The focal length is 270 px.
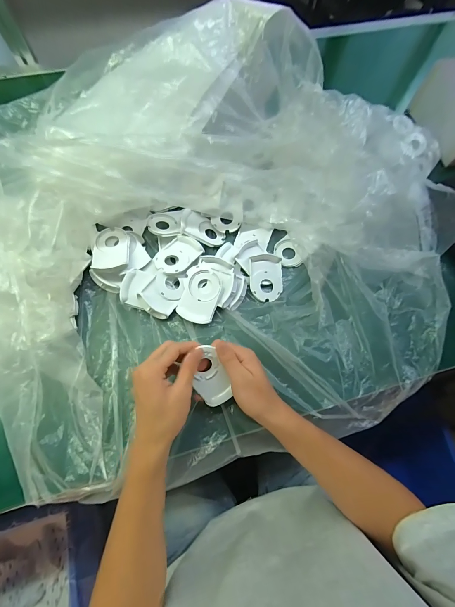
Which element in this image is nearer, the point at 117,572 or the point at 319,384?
the point at 117,572

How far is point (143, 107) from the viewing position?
385 millimetres

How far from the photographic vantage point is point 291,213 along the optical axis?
49.2cm

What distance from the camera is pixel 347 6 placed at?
1204 millimetres

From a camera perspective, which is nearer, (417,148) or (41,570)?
(417,148)

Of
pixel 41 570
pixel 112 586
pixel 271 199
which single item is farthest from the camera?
pixel 41 570

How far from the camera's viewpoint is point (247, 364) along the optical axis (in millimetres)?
334

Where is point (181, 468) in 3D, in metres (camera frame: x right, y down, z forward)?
(-0.061, 0.220, 0.355)

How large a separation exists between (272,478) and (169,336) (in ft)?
1.20

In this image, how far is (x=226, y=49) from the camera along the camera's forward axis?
0.40 metres

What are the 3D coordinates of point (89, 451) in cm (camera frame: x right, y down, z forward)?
(-17.9, 19.1, 34.6)

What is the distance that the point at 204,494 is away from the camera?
50.9 cm

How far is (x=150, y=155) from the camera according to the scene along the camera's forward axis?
39.7 centimetres

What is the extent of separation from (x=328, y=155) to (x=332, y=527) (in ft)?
1.76

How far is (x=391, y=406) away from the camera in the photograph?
401 millimetres

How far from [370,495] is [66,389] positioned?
1.335ft

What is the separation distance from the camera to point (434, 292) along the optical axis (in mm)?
425

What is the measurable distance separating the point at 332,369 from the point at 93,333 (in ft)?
1.21

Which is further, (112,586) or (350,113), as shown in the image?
(350,113)

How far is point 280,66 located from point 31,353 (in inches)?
21.38

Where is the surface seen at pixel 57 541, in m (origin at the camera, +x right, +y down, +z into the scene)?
(-0.592, 0.830, 0.930)

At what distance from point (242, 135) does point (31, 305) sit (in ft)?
1.34

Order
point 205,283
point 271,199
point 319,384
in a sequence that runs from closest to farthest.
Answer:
1. point 319,384
2. point 205,283
3. point 271,199
